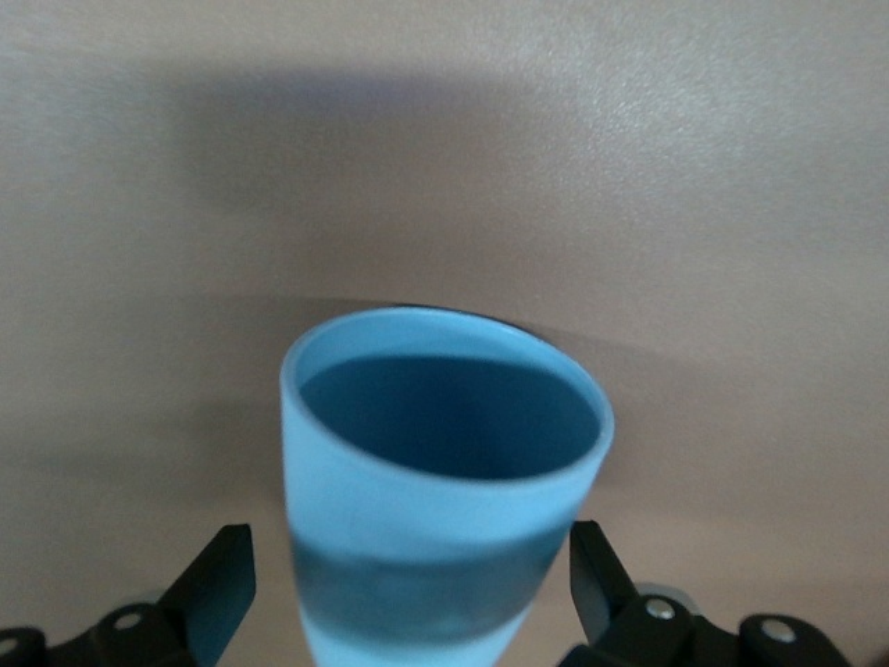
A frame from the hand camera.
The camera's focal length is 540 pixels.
(1) How far does the camera sit from the cup @ (449,438)? (Unit: centimetres)
Solution: ~17.0 centimetres
(2) In the photo, does the cup @ (449,438) appear to the left of the hand?
Solution: no
